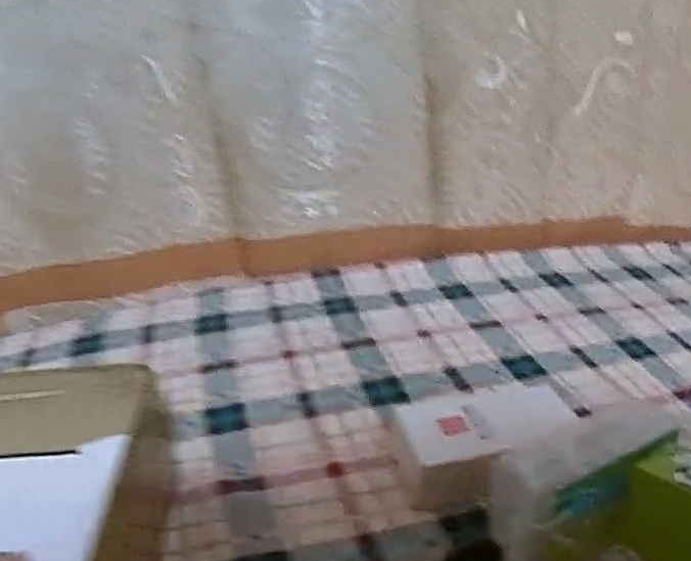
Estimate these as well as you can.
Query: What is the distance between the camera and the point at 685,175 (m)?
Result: The depth is 0.528 meters.
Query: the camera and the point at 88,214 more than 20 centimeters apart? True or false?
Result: true
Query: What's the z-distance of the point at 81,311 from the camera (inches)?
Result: Depth: 17.0 inches.
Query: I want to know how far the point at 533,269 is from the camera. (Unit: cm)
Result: I'd say 48.3 centimeters.
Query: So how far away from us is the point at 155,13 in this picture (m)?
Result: The point at 155,13 sits about 0.364 meters away.
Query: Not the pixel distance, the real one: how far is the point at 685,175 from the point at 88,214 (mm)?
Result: About 511 millimeters.
